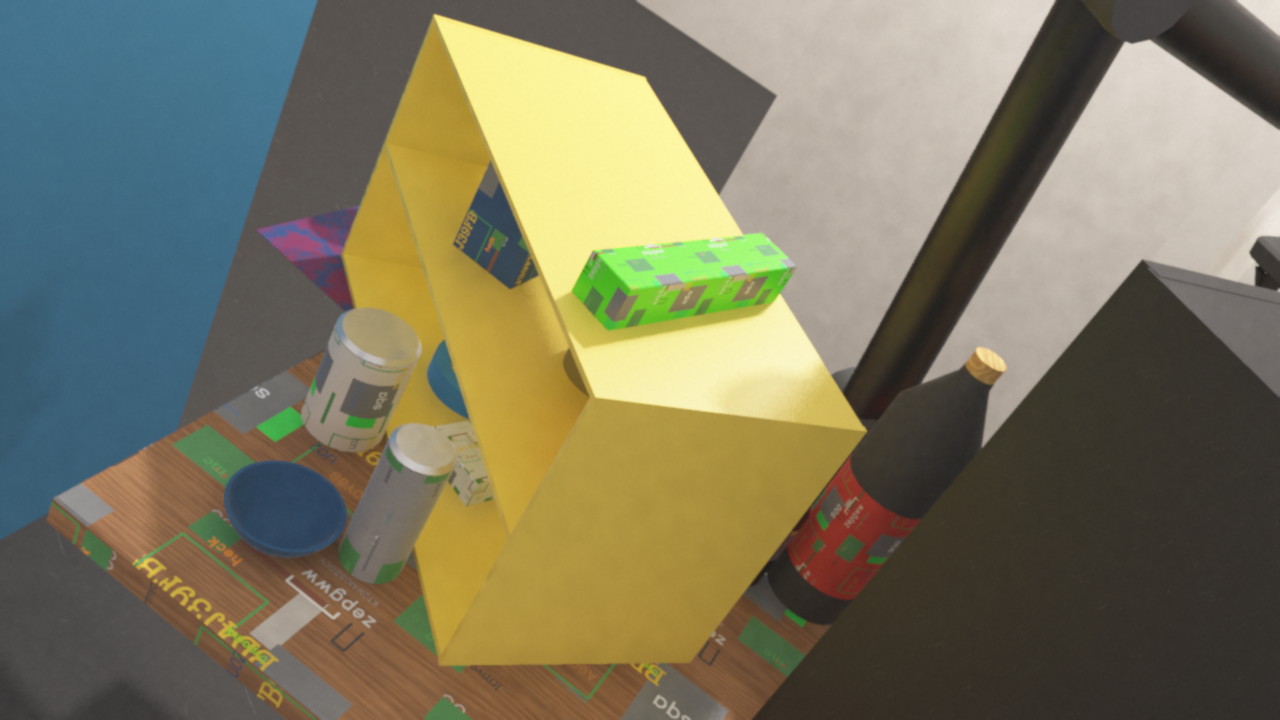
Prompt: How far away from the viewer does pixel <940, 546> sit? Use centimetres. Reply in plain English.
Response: Approximately 83.5 centimeters.

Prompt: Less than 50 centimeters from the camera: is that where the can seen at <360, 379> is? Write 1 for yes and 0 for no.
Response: 0

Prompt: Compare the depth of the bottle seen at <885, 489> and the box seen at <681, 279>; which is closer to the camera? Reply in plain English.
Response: I'd say the box.

